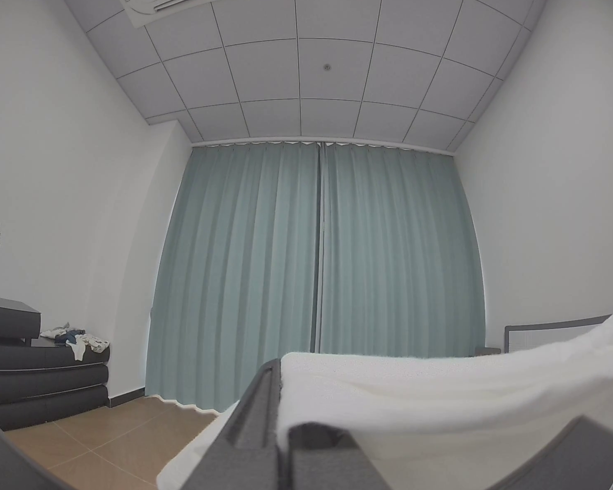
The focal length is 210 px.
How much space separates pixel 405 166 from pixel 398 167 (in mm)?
97

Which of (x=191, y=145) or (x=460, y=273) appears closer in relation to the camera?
(x=460, y=273)

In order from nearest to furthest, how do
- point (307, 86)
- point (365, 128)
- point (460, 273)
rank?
point (307, 86)
point (460, 273)
point (365, 128)

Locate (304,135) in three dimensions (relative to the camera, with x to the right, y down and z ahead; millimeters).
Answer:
(-7, -1271, 2343)

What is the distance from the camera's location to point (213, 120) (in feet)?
6.762

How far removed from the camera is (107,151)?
4.653ft

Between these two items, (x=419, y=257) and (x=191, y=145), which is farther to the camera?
(x=191, y=145)

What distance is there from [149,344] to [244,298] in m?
1.078

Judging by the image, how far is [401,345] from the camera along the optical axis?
1.698 metres

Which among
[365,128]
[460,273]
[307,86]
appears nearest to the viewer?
[307,86]

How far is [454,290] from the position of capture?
186.6 cm

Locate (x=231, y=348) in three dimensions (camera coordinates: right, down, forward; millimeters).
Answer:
(-646, 908, 1683)

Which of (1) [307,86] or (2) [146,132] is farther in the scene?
(2) [146,132]

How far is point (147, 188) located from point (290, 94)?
1.633 m

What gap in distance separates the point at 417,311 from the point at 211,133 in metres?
2.911

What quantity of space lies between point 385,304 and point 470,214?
1.481 m

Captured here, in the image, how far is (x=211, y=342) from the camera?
5.531ft

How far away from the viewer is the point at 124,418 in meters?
0.960

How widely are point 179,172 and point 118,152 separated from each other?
71.7cm

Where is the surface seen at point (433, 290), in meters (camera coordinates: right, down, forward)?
(1.204, 0.414, 1.859)

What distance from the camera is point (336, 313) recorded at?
1.782 m

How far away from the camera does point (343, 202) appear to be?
2.124m

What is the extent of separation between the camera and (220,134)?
226.7cm
